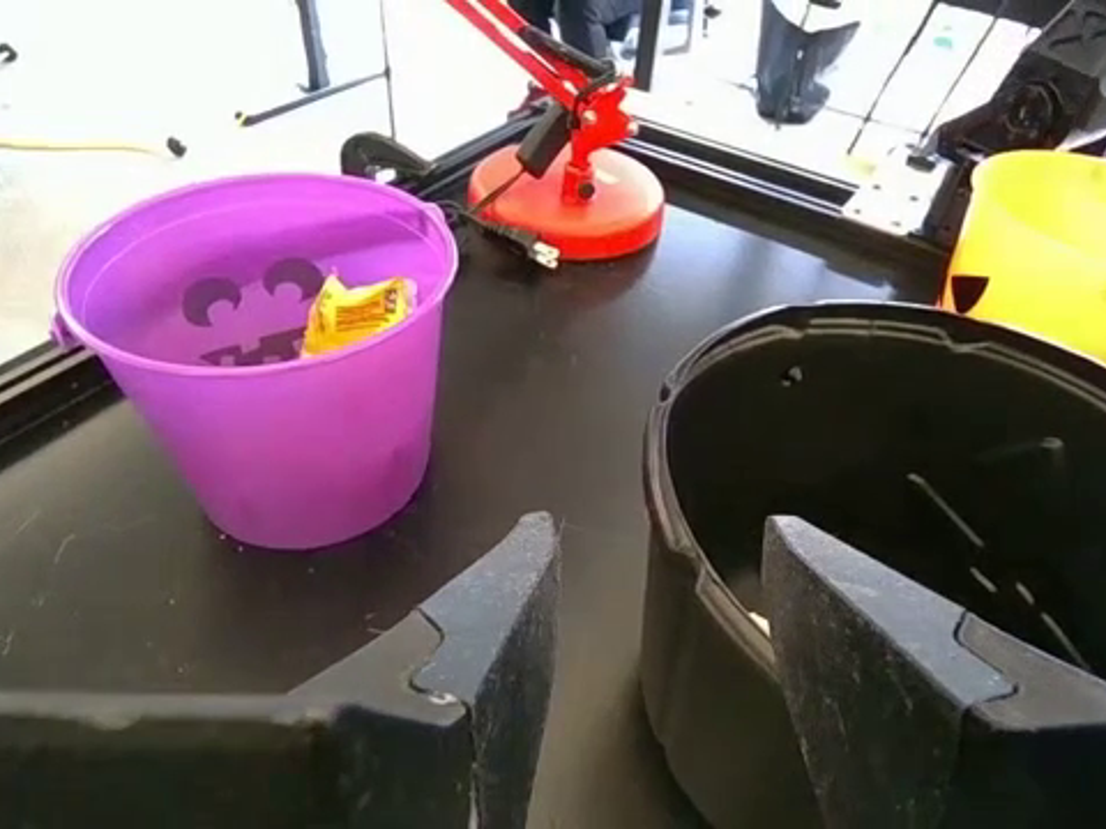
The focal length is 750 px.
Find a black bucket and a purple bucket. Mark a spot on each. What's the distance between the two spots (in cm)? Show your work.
Black bucket: at (890, 422), depth ≈ 28.1 cm
Purple bucket: at (296, 436), depth ≈ 27.0 cm
Gap in the image plane ≈ 22.1 cm
Depth gap = 28.1 − 27.0 = 1.1 cm
Distance = √(gap in the image plane² + depth gap²) = √(22.1² + 1.1²) = 22.1 cm
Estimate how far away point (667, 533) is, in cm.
17.8
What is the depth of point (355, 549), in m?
0.334
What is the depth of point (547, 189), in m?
0.532
